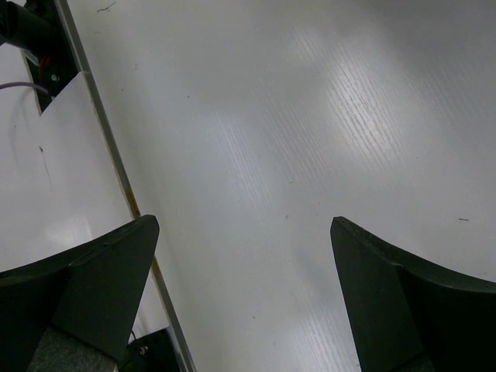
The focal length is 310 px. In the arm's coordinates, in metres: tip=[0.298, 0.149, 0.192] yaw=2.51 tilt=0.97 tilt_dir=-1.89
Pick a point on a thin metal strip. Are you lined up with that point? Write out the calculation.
Thin metal strip: pixel (181, 341)
Where the gripper would land if it went straight down: (323, 208)
Offset right in the image ≈ -0.183 m
Offset up in the image ≈ -0.176 m
Image right, in the arm's axes = (cos(yaw), sin(yaw)) = (cos(2.51), sin(2.51)) = (-0.807, 0.590)
Image up, in the arm's axes = (-sin(yaw), cos(yaw)) = (-0.590, -0.807)
Move = offset right × image right + offset up × image up = -0.183 × (-0.807, 0.590) + (-0.176) × (-0.590, -0.807) = (0.252, 0.034) m
Target = tip + move = (0.298, 0.149) + (0.252, 0.034) = (0.550, 0.183) m
Length of the move = √(0.252² + 0.034²) = 0.254 m
Lined up (within 0.02 m)? 0.254 ≥ 0.02, so no
